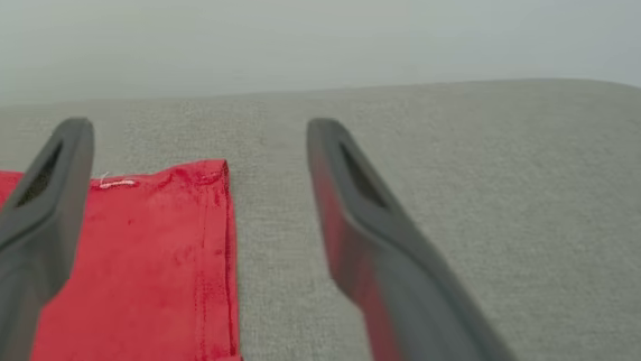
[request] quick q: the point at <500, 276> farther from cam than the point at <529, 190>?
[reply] No.
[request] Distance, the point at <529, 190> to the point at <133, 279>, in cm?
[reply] ~24.8 centimetres.
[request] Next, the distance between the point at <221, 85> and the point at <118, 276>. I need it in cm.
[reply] ~39.7 centimetres.
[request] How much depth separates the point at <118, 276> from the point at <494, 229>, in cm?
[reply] ~4.9 centimetres.
